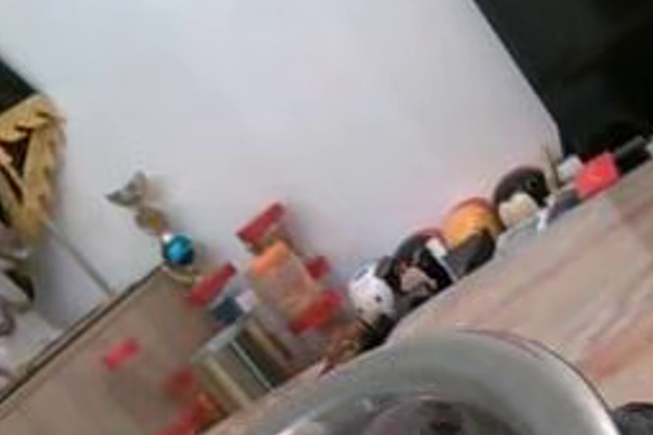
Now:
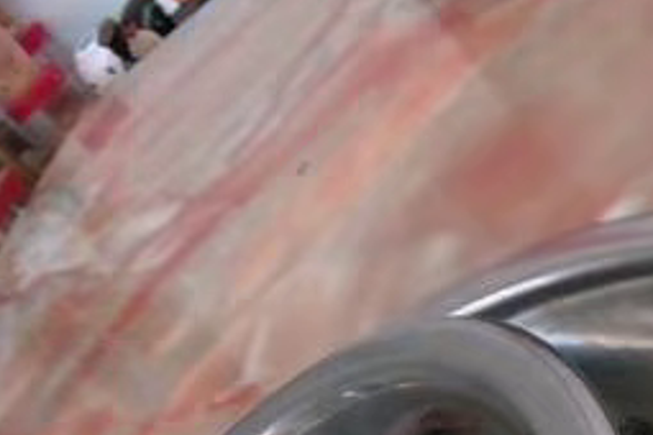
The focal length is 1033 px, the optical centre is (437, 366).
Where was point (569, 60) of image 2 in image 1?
out of view
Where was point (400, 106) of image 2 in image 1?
out of view
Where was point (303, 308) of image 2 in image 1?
out of view
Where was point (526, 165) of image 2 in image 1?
out of view
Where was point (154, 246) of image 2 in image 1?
hidden
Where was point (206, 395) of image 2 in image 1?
out of view
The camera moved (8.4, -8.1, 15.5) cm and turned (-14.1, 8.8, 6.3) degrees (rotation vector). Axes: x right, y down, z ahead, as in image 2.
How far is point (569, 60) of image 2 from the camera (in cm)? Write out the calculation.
Same point in image 1: out of view, so can't triangulate
Estimated depth ≈ 32.8 cm
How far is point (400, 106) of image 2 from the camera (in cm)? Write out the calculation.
Same point in image 1: out of view, so can't triangulate
Estimated depth ≈ 40.1 cm
